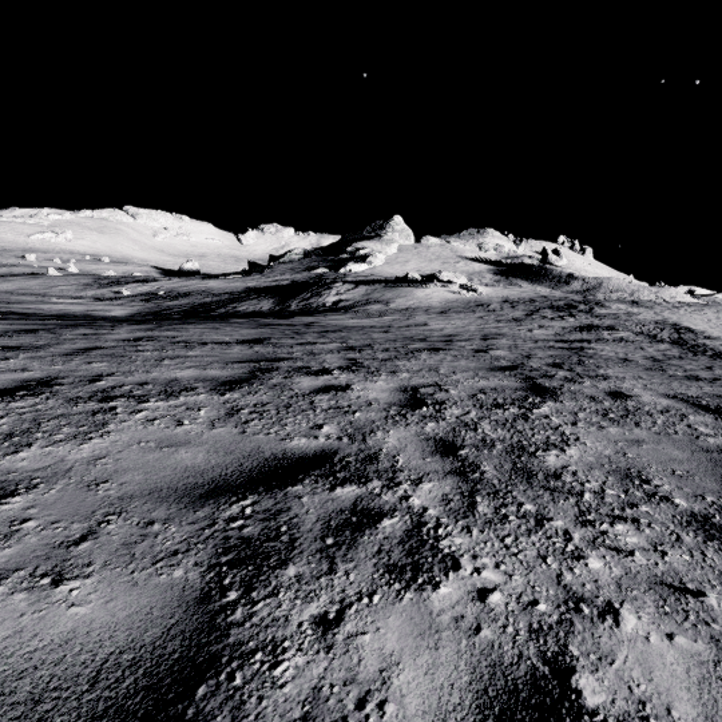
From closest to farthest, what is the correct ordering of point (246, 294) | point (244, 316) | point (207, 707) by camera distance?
1. point (207, 707)
2. point (244, 316)
3. point (246, 294)

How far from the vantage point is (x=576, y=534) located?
244 cm

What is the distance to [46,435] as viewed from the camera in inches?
125

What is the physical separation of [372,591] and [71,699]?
1.06 meters

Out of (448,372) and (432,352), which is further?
(432,352)

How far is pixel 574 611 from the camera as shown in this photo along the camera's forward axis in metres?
1.85

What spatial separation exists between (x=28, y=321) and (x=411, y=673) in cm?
1193

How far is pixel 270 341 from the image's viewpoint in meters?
9.25

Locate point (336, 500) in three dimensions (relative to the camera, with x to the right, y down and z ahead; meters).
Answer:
(-0.15, 0.82, 2.59)

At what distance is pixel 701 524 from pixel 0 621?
3.51m

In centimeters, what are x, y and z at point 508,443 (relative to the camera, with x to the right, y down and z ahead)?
(131, 72, 382)

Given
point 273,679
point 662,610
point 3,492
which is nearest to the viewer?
point 273,679

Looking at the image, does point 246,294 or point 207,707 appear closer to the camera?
point 207,707

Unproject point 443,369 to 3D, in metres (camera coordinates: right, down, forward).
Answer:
(1.36, 0.13, 7.09)

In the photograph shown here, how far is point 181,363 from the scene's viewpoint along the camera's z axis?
6029mm

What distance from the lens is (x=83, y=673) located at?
1400mm

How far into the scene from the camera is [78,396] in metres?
4.14

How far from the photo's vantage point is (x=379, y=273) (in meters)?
56.1

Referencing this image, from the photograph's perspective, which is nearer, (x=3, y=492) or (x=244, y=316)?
(x=3, y=492)

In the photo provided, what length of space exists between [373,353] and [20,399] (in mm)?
5647

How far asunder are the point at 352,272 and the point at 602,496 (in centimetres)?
5554

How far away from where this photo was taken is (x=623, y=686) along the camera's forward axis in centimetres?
152

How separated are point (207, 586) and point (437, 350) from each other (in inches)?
325
